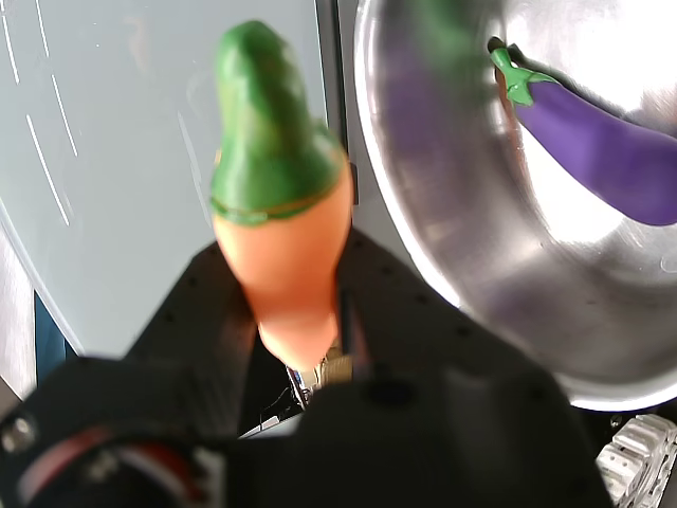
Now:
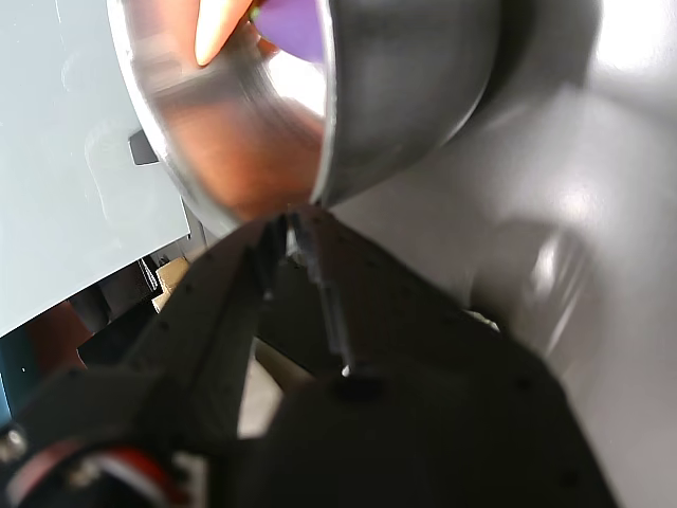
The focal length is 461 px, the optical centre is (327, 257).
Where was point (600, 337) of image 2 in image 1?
out of view
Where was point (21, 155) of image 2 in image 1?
[201, 193]
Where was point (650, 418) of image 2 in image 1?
out of view
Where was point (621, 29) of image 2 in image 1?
out of view
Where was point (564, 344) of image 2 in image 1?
out of view
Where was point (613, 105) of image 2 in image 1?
out of view
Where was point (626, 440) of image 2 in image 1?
out of view
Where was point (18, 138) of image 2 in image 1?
[199, 174]
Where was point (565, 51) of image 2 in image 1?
out of view
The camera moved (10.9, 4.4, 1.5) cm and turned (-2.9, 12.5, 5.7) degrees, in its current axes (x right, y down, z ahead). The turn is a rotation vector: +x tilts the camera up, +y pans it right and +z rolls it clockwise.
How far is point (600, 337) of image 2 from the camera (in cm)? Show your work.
In image 1: out of view, so can't triangulate
Depth by eye ≈ 17.0 cm
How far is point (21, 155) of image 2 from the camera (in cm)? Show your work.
In image 1: (201, 193)
Lens distortion: too large to triangulate
Depth by eye ≈ 40.3 cm
